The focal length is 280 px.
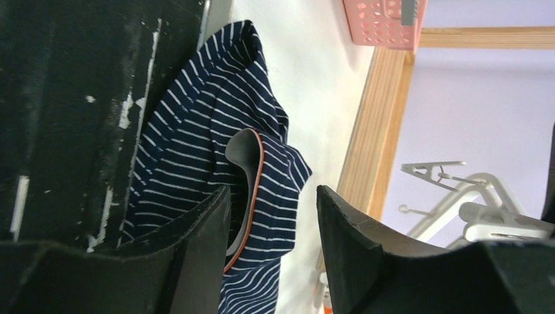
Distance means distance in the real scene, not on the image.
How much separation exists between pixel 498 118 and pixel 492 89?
0.07m

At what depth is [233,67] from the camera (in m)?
0.17

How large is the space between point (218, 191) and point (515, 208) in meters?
0.23

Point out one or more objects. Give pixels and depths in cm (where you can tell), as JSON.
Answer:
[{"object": "striped underwear", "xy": [196, 144], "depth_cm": 16.2}, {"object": "white hanger", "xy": [487, 212]}, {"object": "wooden post", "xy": [376, 131], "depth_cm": 46.9}]

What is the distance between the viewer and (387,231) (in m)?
0.09

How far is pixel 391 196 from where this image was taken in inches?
30.47

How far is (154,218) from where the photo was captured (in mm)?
150

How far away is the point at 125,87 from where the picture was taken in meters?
0.12

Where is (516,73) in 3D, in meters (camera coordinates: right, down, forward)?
(0.572, -0.201, 0.668)

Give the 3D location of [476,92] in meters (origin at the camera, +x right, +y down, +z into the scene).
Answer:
(0.501, -0.164, 0.701)

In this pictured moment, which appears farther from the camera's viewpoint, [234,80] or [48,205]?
[234,80]

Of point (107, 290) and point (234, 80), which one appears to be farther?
point (234, 80)

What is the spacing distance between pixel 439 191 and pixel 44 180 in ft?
2.63

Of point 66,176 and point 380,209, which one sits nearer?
point 66,176

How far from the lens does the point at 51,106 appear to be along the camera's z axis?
95 millimetres

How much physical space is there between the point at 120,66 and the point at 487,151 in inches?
31.85

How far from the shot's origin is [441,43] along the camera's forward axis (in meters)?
0.63

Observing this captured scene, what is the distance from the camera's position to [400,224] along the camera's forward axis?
2.476 feet
